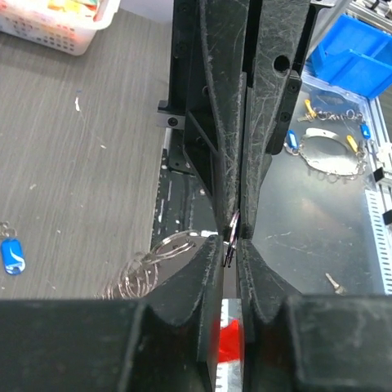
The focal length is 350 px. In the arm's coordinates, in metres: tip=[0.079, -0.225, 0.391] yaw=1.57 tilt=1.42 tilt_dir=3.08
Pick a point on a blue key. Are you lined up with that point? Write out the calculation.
Blue key: pixel (11, 255)
Spot straight below the gripper: (114, 349)
Error right in the picture ≈ -0.145 m
Error up in the picture ≈ 0.102 m
Picture right, in the arm's axes = (cos(yaw), sin(yaw)) = (cos(1.57), sin(1.57)) = (0.001, 1.000)
Picture up, in the arm's axes = (-sin(yaw), cos(yaw)) = (-1.000, 0.001)
Move = error right × picture right + error up × picture up = -0.145 × (0.001, 1.000) + 0.102 × (-1.000, 0.001) = (-0.102, -0.145) m
Target = tip + move = (0.079, -0.225) + (-0.102, -0.145) = (-0.023, -0.370) m
Distance to move = √((-0.102)² + (-0.145)²) = 0.177 m
Lined up (within 0.02 m)? 0.177 ≥ 0.02, so no
